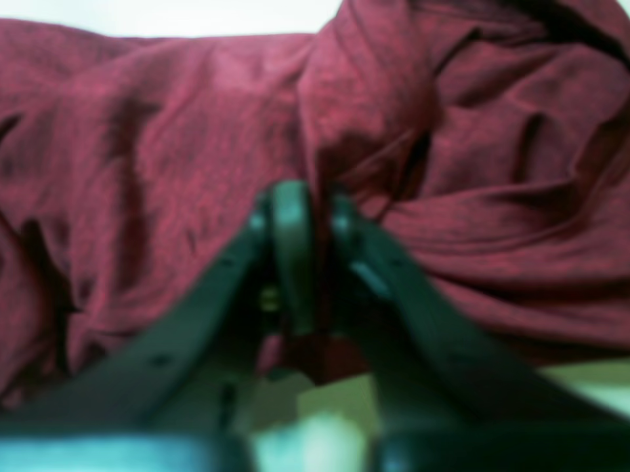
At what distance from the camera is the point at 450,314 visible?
0.068m

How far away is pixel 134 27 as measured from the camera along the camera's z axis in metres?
0.183

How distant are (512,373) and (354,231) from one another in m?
0.048

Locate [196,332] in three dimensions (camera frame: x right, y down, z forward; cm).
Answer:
(-2.0, 1.7, 6.2)

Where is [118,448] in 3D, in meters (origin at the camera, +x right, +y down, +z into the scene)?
(-0.020, 0.022, 0.037)

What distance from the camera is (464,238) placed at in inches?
4.53

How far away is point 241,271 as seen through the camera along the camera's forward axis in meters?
0.079

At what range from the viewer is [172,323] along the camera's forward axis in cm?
6.5

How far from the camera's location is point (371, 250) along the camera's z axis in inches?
3.37

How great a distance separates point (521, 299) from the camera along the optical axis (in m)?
0.113

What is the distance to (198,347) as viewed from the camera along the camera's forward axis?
0.192 feet

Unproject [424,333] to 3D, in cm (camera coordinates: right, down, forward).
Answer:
(1.9, 1.7, 6.2)

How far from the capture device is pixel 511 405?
4.8 centimetres
